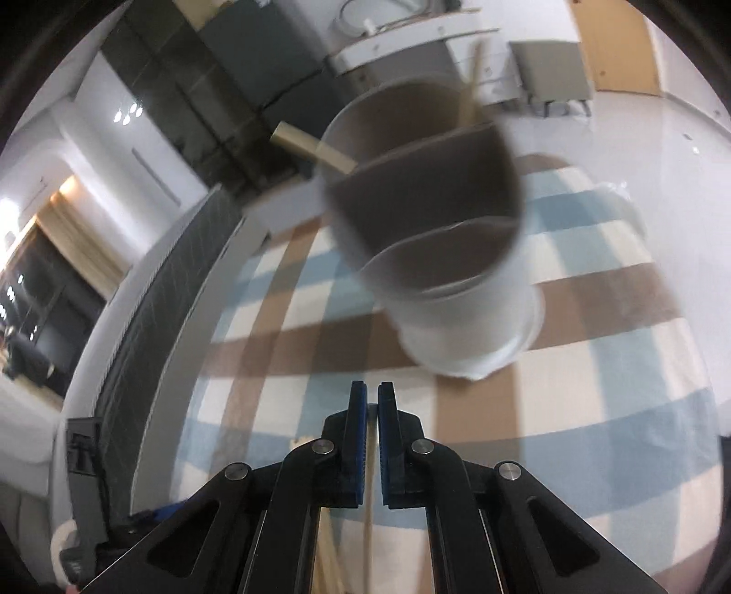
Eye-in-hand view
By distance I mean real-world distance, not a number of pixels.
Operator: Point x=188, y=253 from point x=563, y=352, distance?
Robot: Around 100.7 cm
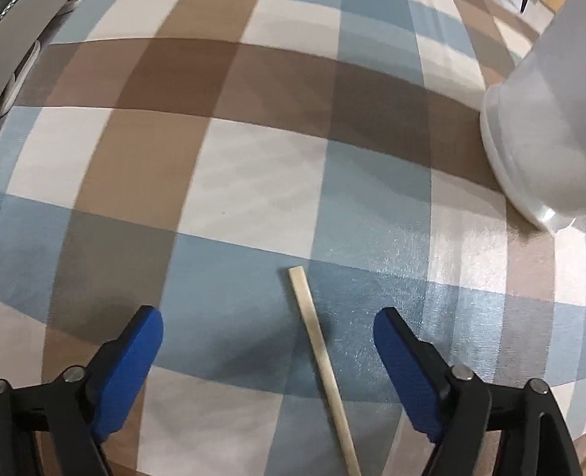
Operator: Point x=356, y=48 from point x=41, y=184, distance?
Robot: Around 21.5 cm
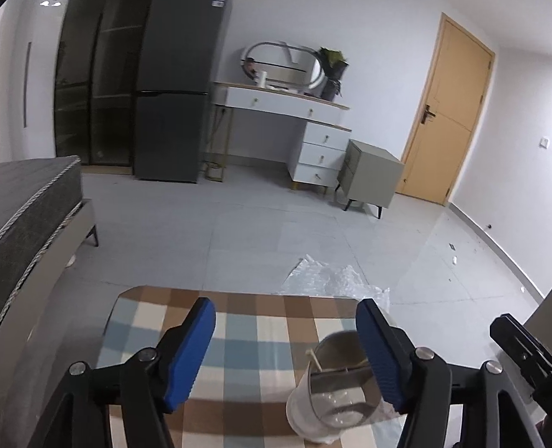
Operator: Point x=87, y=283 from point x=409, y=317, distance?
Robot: Around 146.1 cm
